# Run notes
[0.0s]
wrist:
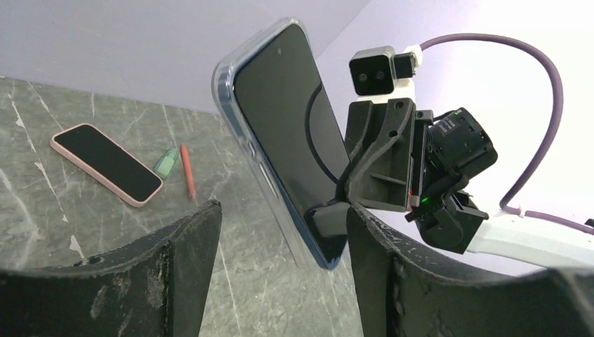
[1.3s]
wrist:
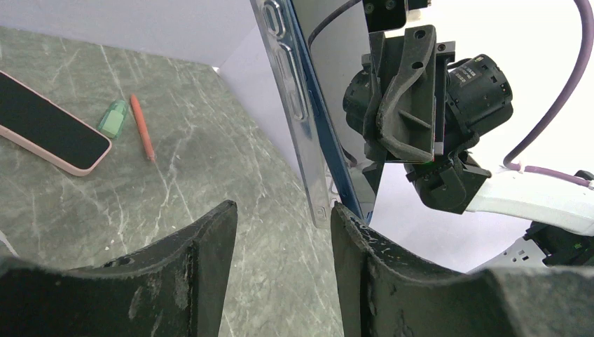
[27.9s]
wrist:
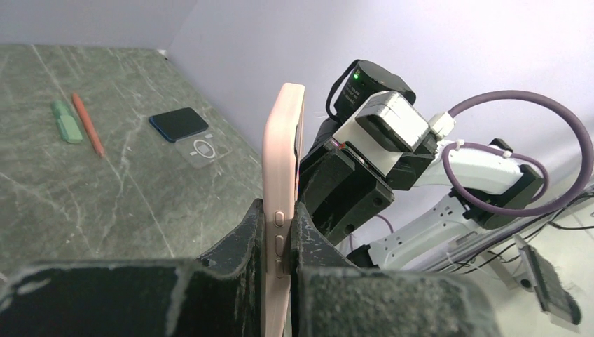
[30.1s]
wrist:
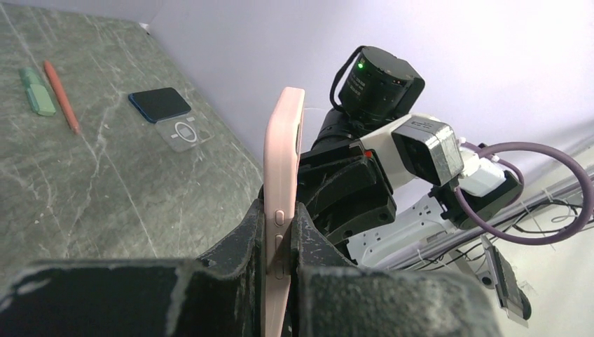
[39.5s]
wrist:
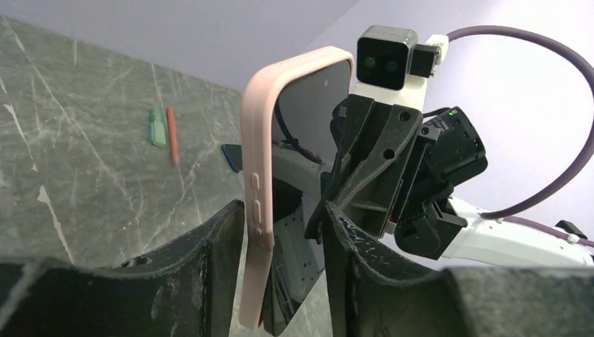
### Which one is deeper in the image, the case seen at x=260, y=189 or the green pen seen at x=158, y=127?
Seen from the camera, of the green pen seen at x=158, y=127 and the case seen at x=260, y=189 the further one is the green pen.

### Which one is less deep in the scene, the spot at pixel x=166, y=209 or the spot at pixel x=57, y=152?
Weighing the spot at pixel x=166, y=209 against the spot at pixel x=57, y=152 for camera distance, the nearer is the spot at pixel x=57, y=152.

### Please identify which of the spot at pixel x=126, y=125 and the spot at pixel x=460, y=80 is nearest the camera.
Checking the spot at pixel x=126, y=125 against the spot at pixel x=460, y=80, the one with less depth is the spot at pixel x=126, y=125.

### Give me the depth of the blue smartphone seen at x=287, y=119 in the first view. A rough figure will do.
The z-distance from the camera to the blue smartphone seen at x=287, y=119 in the first view is 16 cm.

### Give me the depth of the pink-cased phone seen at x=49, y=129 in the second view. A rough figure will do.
Along the camera's viewing axis, the pink-cased phone seen at x=49, y=129 in the second view is 35 cm out.

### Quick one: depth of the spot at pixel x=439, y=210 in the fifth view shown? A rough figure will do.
Along the camera's viewing axis, the spot at pixel x=439, y=210 in the fifth view shown is 34 cm out.

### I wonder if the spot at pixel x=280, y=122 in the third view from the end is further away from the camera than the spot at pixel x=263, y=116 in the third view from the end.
No

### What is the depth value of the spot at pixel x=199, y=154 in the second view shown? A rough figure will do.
The distance from the camera to the spot at pixel x=199, y=154 in the second view shown is 55 cm.

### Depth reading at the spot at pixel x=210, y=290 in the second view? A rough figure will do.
The distance between the lens and the spot at pixel x=210, y=290 in the second view is 10 cm.

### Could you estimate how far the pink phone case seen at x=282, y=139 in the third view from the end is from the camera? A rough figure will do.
The range from the camera to the pink phone case seen at x=282, y=139 in the third view from the end is 11 cm.

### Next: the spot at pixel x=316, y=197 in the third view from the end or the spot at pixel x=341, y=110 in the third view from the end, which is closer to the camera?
Weighing the spot at pixel x=316, y=197 in the third view from the end against the spot at pixel x=341, y=110 in the third view from the end for camera distance, the nearer is the spot at pixel x=316, y=197 in the third view from the end.

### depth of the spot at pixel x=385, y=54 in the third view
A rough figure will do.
From where the picture was taken, the spot at pixel x=385, y=54 in the third view is about 75 cm away.

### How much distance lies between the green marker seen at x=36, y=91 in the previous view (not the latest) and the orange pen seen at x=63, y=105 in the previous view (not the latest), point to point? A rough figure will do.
In the real scene, the green marker seen at x=36, y=91 in the previous view (not the latest) and the orange pen seen at x=63, y=105 in the previous view (not the latest) are separated by 4 cm, point to point.

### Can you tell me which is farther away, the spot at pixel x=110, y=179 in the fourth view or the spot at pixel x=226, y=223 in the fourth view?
For the spot at pixel x=110, y=179 in the fourth view versus the spot at pixel x=226, y=223 in the fourth view, the deeper object is the spot at pixel x=226, y=223 in the fourth view.

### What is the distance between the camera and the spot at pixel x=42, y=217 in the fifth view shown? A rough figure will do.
From where the picture was taken, the spot at pixel x=42, y=217 in the fifth view shown is about 32 cm away.

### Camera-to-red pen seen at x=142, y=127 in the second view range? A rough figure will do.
The image puts the red pen seen at x=142, y=127 in the second view at a depth of 47 cm.

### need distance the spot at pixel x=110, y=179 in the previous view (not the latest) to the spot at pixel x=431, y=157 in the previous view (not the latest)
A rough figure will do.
The real-world distance between the spot at pixel x=110, y=179 in the previous view (not the latest) and the spot at pixel x=431, y=157 in the previous view (not the latest) is approximately 45 cm.

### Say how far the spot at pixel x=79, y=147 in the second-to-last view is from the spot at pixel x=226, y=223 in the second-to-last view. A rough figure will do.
Straight-line distance, the spot at pixel x=79, y=147 in the second-to-last view to the spot at pixel x=226, y=223 in the second-to-last view: 28 cm.

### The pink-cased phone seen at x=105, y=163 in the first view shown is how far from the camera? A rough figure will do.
The image puts the pink-cased phone seen at x=105, y=163 in the first view shown at a depth of 44 cm.

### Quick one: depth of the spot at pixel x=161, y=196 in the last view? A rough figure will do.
The image puts the spot at pixel x=161, y=196 in the last view at a depth of 46 cm.

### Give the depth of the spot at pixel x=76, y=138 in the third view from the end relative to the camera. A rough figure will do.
The camera's distance to the spot at pixel x=76, y=138 in the third view from the end comes out to 46 cm.

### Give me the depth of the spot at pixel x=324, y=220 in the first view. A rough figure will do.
From where the picture was taken, the spot at pixel x=324, y=220 in the first view is about 19 cm away.

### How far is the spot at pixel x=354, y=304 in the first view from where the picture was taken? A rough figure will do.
The camera sees the spot at pixel x=354, y=304 in the first view at a depth of 69 cm.

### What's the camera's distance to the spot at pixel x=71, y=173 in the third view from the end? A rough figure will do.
Relative to the camera, the spot at pixel x=71, y=173 in the third view from the end sits at a depth of 43 cm.

